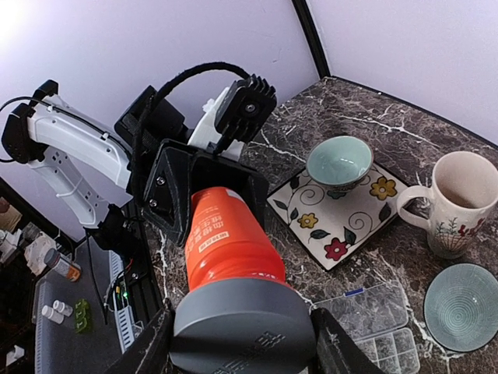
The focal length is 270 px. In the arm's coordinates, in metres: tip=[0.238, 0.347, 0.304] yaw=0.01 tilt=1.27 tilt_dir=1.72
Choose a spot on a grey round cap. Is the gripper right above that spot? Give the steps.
Grey round cap: at (241, 325)
Spot straight below the gripper: (242, 323)
Error right in the image: about 0.009 m
Error up in the image: about -0.008 m
Image right, in the arm's axes = (cos(yaw), sin(yaw)) = (cos(0.01), sin(0.01)) = (1.000, 0.010)
Image up, in the arm's axes = (-sin(yaw), cos(yaw)) = (-0.010, 1.000)
Move = error right * image right + error up * image up = 0.009 * (1.000, 0.010) + (-0.008) * (-0.010, 1.000) = (0.009, -0.008) m
Goal = tip + move = (0.238, 0.347) + (0.009, -0.008) = (0.247, 0.339) m
Distance to move = sqrt(0.009^2 + (-0.008)^2) = 0.012 m
Lined up (within 0.02 m)? 0.012 < 0.02, so yes
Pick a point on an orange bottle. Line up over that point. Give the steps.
Orange bottle: at (229, 245)
Spot straight below the gripper: (242, 323)
Error right in the image: about -0.010 m
Error up in the image: about 0.041 m
Image right, in the arm's axes = (cos(yaw), sin(yaw)) = (cos(0.01), sin(0.01)) = (1.000, 0.010)
Image up, in the arm's axes = (-sin(yaw), cos(yaw)) = (-0.010, 1.000)
Move = error right * image right + error up * image up = -0.010 * (1.000, 0.010) + 0.041 * (-0.010, 1.000) = (-0.010, 0.041) m
Goal = tip + move = (0.238, 0.347) + (-0.010, 0.041) = (0.228, 0.388) m
Distance to move = sqrt((-0.010)^2 + 0.041^2) = 0.042 m
Already lined up (within 0.02 m)? 0.042 >= 0.02, so no
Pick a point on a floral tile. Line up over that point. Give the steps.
Floral tile: at (332, 224)
Spot straight below the gripper: (242, 323)
Error right in the image: about 0.042 m
Error up in the image: about 0.233 m
Image right, in the arm's axes = (cos(yaw), sin(yaw)) = (cos(0.01), sin(0.01)) = (1.000, 0.010)
Image up, in the arm's axes = (-sin(yaw), cos(yaw)) = (-0.010, 1.000)
Move = error right * image right + error up * image up = 0.042 * (1.000, 0.010) + 0.233 * (-0.010, 1.000) = (0.040, 0.233) m
Goal = tip + move = (0.238, 0.347) + (0.040, 0.233) = (0.278, 0.580) m
Distance to move = sqrt(0.040^2 + 0.233^2) = 0.236 m
Already lined up (within 0.02 m)? 0.236 >= 0.02, so no
